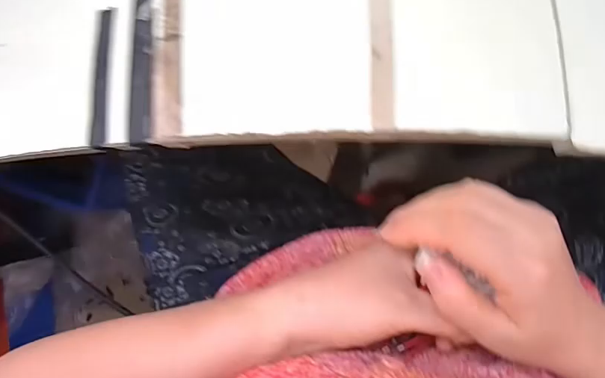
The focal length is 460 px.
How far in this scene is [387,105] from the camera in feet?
0.85

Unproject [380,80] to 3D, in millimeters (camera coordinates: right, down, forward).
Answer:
(46, -63, 261)

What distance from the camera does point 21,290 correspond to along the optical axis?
878 millimetres

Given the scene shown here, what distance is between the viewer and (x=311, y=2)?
26.8cm

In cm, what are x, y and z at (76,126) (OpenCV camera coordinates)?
(-15.2, -4.6, 28.3)

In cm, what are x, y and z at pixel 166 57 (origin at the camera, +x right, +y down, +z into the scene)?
(-8.5, -8.5, 27.6)

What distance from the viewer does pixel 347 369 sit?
230 millimetres

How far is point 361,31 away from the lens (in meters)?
0.26

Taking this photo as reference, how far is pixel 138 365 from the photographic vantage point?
0.769 feet

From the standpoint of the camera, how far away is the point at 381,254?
25.5 centimetres

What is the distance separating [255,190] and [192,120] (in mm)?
180

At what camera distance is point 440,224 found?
0.709 feet

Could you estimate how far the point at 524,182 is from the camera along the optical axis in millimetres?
438
